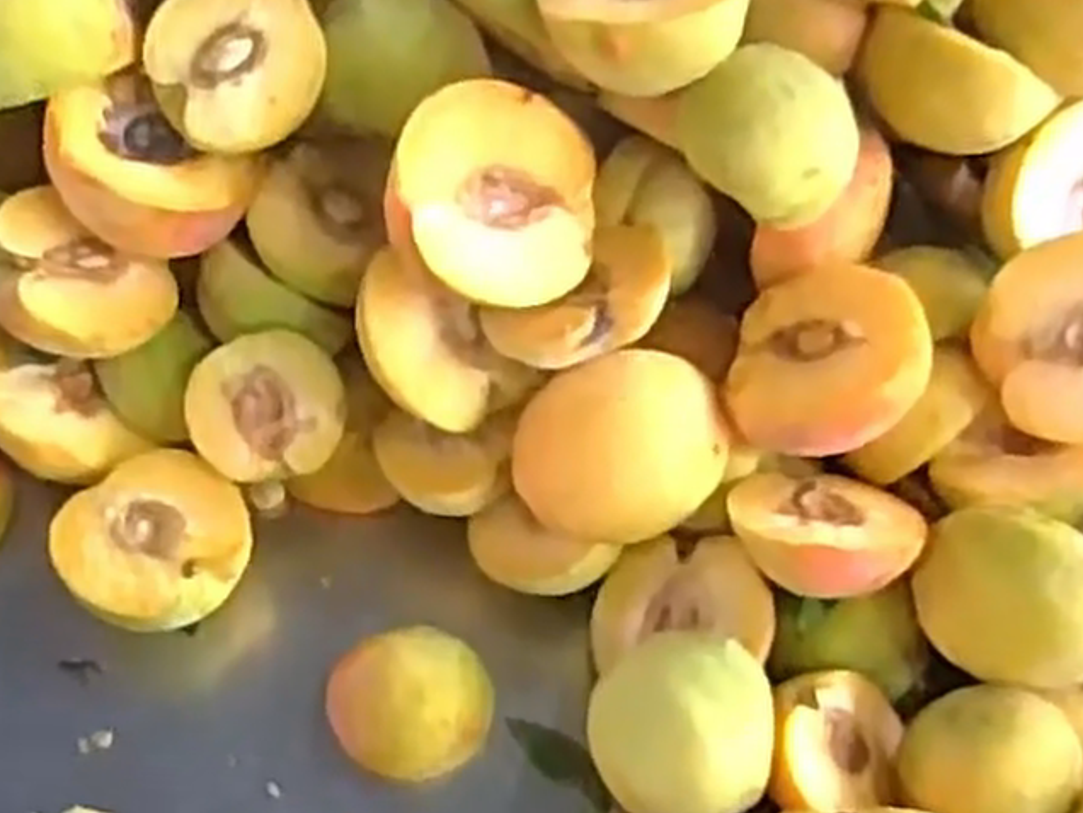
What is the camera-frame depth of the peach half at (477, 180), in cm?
43.7
